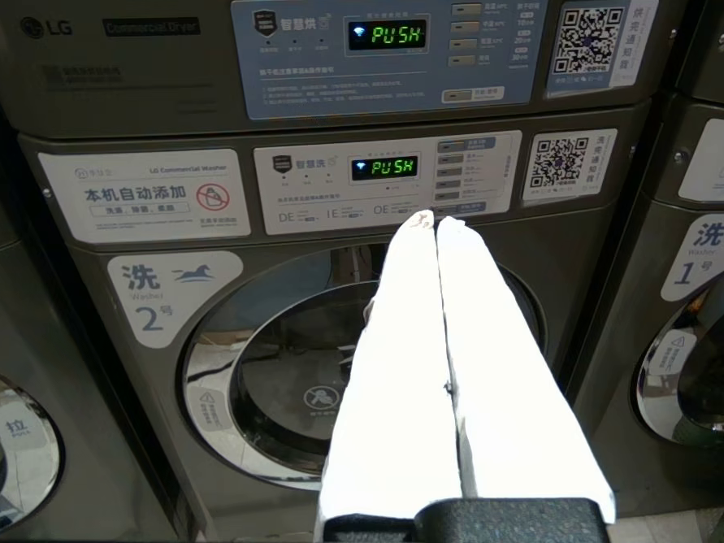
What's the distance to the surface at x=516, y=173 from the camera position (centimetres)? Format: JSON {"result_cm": 59.0}
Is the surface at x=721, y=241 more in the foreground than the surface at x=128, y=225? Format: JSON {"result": false}
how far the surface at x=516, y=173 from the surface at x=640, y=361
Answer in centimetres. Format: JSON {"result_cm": 44.3}
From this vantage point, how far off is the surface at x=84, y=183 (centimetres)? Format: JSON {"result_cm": 53.3}
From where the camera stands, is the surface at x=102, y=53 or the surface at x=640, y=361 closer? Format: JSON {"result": "surface at x=102, y=53"}
